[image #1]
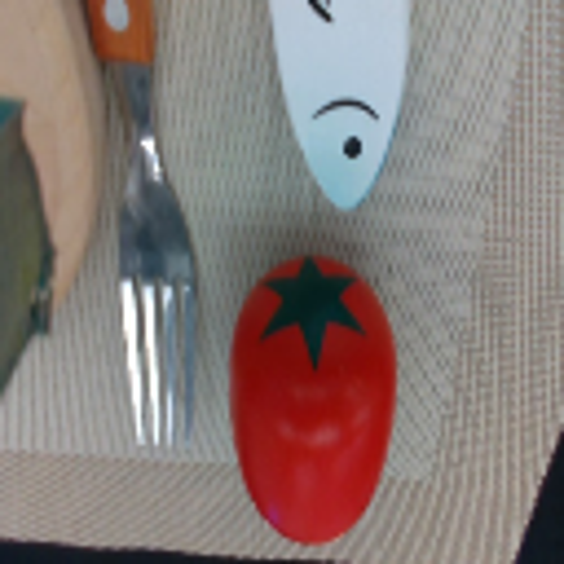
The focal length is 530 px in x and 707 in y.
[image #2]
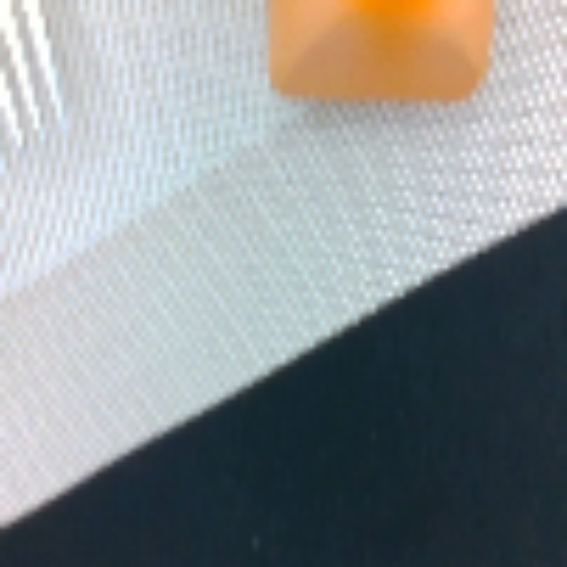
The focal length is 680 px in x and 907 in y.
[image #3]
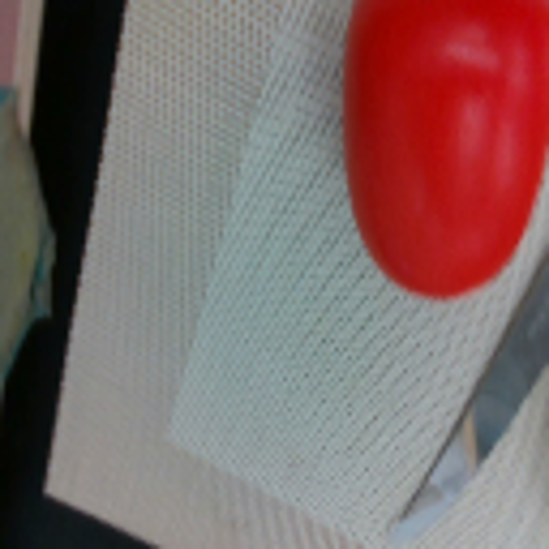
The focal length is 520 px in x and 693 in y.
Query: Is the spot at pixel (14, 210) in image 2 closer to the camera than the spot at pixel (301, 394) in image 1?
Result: no
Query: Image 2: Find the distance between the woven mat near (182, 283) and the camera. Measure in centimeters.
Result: ~17.1 cm
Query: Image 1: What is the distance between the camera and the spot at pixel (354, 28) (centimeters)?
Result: ~11.4 cm
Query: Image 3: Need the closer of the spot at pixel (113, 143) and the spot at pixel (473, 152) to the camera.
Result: the spot at pixel (473, 152)
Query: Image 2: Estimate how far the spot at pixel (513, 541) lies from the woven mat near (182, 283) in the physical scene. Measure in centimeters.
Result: ~10.5 cm
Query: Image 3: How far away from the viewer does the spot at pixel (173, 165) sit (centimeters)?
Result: ~18.1 cm
